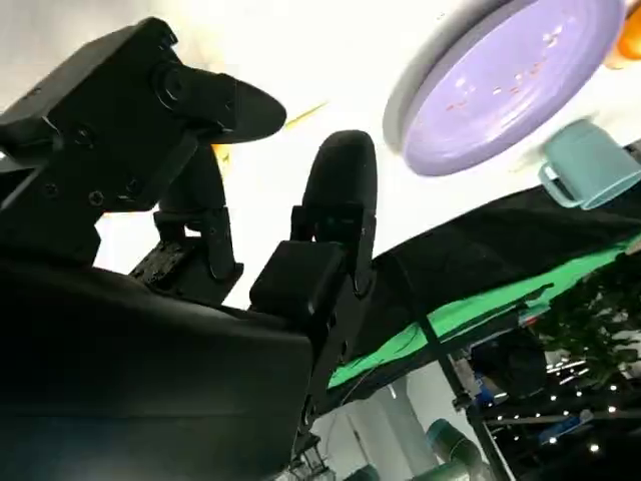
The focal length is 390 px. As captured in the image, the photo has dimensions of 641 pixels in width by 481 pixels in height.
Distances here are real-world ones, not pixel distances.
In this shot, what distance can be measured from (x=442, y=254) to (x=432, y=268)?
0.143 ft

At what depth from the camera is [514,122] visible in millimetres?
397

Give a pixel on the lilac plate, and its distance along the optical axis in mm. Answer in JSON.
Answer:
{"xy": [561, 60], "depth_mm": 345}

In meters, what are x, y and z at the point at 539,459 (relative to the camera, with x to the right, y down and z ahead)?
(3.015, 2.975, 5.356)

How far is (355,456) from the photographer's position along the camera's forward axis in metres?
1.574

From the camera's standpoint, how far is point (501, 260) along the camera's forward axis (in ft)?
2.931

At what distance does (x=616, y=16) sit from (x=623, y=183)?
0.265 metres

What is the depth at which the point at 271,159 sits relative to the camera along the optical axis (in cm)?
31.1

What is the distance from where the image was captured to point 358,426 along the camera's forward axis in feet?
5.286

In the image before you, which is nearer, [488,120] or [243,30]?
[243,30]

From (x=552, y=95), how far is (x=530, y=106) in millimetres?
20

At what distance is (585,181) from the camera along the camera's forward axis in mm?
477

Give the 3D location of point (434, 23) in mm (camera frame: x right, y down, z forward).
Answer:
(76, -147, 260)

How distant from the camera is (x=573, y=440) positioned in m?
5.100

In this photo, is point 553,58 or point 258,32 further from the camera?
point 553,58

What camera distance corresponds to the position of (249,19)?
0.678 feet

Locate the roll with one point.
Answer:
(217,152)

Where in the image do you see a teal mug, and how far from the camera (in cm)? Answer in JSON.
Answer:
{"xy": [591, 165], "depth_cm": 47.3}

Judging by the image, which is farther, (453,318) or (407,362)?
(407,362)

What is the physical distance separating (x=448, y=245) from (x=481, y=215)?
0.390 feet
